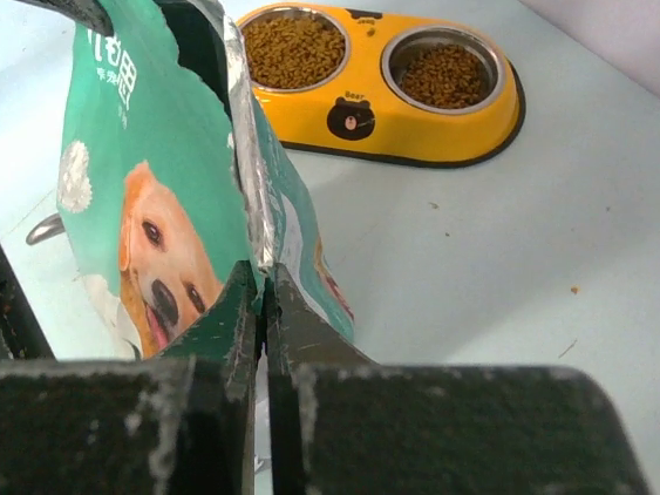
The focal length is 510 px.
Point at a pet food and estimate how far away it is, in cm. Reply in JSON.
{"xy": [446, 85], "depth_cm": 57.8}
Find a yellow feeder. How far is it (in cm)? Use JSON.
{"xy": [349, 116], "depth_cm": 53.9}
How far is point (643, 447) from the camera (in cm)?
41.1
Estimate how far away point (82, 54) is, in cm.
25.3
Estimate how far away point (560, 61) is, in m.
0.611
